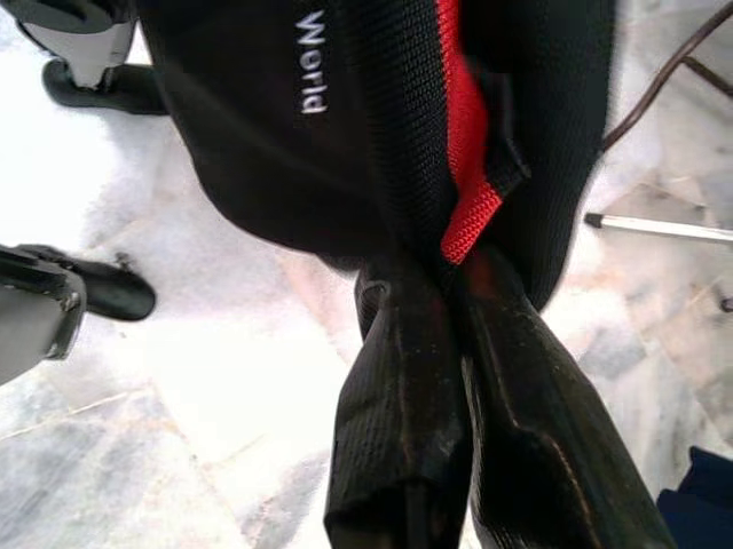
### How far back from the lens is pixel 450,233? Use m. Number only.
0.083

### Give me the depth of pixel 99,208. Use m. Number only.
0.657

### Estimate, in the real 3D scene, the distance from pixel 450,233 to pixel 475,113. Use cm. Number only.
2.1

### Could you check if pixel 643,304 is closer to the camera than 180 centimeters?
Yes

